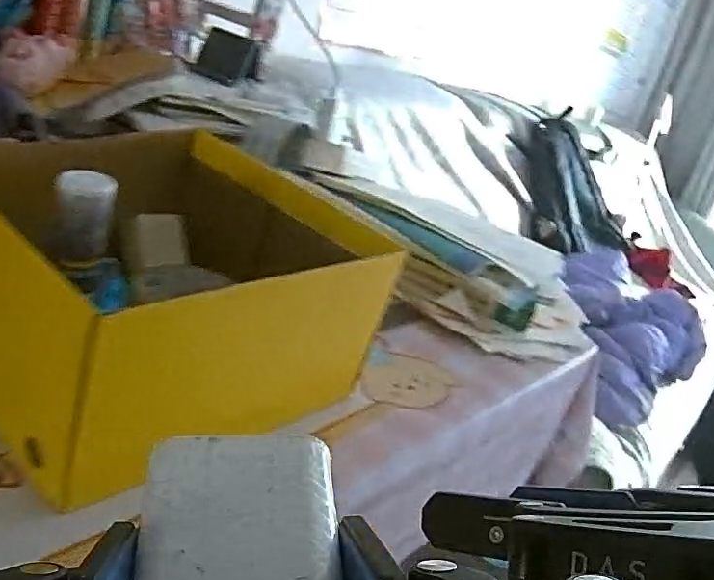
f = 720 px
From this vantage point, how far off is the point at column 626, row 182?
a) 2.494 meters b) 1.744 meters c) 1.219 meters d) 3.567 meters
a
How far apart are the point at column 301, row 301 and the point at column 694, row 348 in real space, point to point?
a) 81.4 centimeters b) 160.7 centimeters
b
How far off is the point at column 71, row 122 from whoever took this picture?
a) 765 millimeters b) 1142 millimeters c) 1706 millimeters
a
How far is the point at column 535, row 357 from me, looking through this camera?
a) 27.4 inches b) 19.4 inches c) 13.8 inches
a
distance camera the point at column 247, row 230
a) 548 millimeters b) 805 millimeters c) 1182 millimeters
a
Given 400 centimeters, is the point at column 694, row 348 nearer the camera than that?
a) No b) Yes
b
